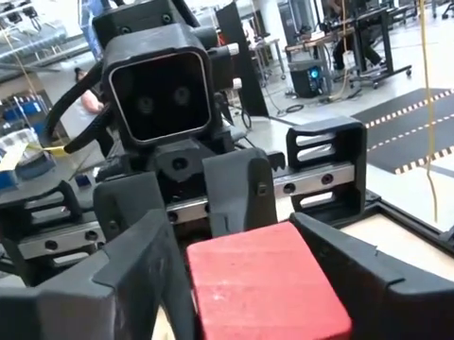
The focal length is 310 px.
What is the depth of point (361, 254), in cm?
7.3
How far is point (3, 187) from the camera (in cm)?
405.5
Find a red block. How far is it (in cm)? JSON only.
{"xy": [265, 294], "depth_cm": 7.2}
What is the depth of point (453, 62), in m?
3.96
